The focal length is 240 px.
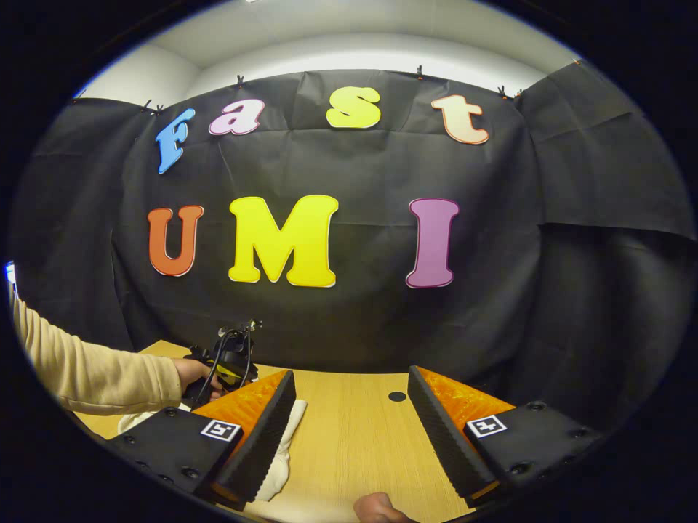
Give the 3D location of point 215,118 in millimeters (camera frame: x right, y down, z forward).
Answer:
(-548, -674, 653)

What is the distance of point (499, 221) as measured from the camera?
656 millimetres

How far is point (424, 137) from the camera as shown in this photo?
0.658 m

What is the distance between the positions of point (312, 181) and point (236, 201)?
0.266 metres

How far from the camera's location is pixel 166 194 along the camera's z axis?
672mm

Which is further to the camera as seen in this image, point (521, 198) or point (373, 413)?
point (521, 198)

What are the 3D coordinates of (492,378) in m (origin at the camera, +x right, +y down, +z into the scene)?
(0.614, 0.561, 0.728)

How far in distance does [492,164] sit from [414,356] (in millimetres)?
823

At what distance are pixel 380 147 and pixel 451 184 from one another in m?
0.269

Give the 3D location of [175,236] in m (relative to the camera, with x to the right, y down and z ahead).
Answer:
(-0.656, -0.113, 0.692)

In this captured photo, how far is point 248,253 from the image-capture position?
0.701m

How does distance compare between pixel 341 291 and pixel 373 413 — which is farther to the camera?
pixel 341 291

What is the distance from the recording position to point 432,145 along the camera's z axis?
0.657 metres

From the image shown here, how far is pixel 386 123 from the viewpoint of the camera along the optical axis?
663 millimetres

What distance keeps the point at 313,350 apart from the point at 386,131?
89.6cm

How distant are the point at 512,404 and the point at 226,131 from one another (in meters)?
1.651

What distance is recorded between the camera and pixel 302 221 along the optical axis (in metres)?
0.688

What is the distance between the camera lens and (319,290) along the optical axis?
71.2 cm

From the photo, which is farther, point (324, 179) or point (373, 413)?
point (324, 179)

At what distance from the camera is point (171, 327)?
0.734 metres

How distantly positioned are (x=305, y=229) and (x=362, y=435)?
2.217 feet
